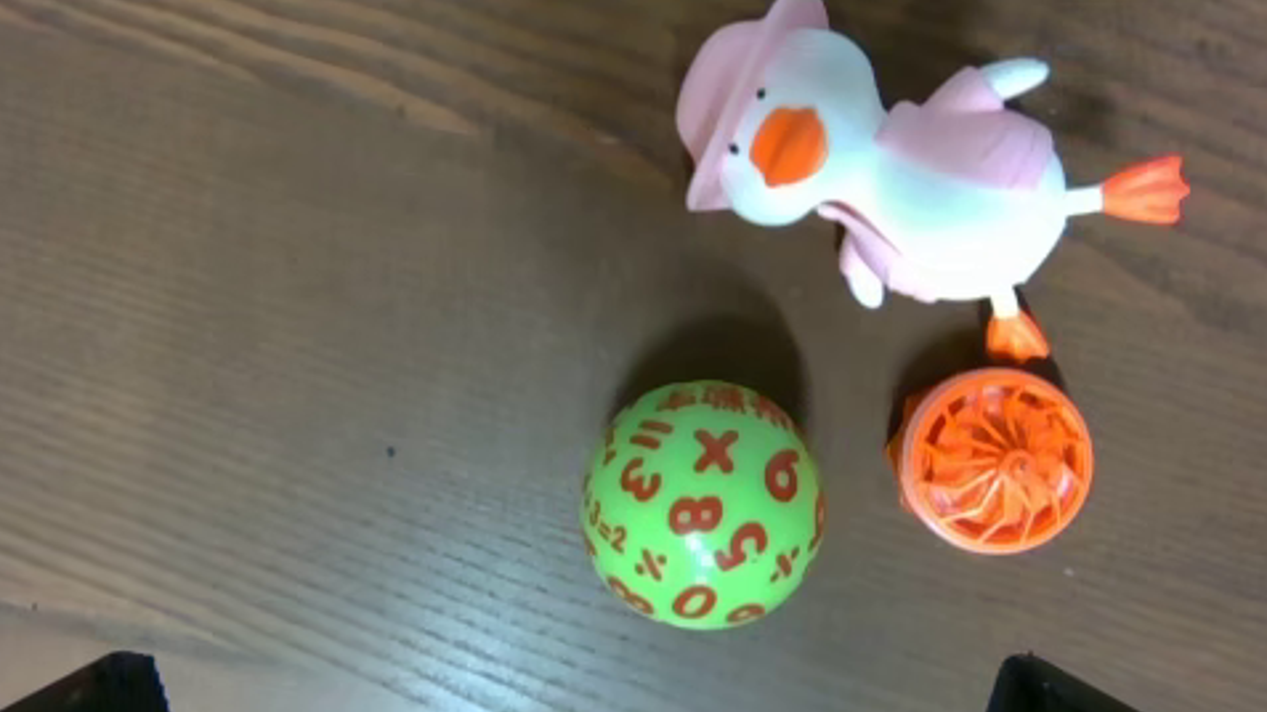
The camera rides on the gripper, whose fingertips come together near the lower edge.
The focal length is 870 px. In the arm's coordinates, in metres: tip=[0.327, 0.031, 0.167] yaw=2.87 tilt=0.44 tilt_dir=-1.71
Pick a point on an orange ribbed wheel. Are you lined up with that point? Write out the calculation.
Orange ribbed wheel: pixel (997, 460)
Spot straight below the gripper: (584, 517)
Offset right in the image ~ 0.113 m
Offset up in the image ~ 0.015 m
Image right, in the arm's axes = (cos(yaw), sin(yaw)) = (cos(2.87), sin(2.87)) = (-0.963, 0.268)
Image up, in the arm's axes = (-sin(yaw), cos(yaw)) = (-0.268, -0.963)
Move = offset right * image right + offset up * image up = 0.113 * (-0.963, 0.268) + 0.015 * (-0.268, -0.963) = (-0.113, 0.016) m
Goal = tip + move = (0.327, 0.031) + (-0.113, 0.016) = (0.214, 0.047) m
Distance to move = sqrt((-0.113)**2 + 0.016**2) = 0.114 m
Lined up (within 0.02 m)? 0.114 >= 0.02, so no
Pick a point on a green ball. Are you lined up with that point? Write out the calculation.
Green ball: pixel (702, 492)
Spot straight below the gripper: (584, 517)
Offset right in the image ~ 0.029 m
Offset up in the image ~ 0.009 m
Image right, in the arm's axes = (cos(yaw), sin(yaw)) = (cos(2.87), sin(2.87)) = (-0.963, 0.268)
Image up, in the arm's axes = (-sin(yaw), cos(yaw)) = (-0.268, -0.963)
Move = offset right * image right + offset up * image up = 0.029 * (-0.963, 0.268) + 0.009 * (-0.268, -0.963) = (-0.030, -0.001) m
Goal = tip + move = (0.327, 0.031) + (-0.030, -0.001) = (0.297, 0.030) m
Distance to move = sqrt((-0.030)**2 + (-0.001)**2) = 0.030 m
Lined up (within 0.02 m)? 0.030 >= 0.02, so no
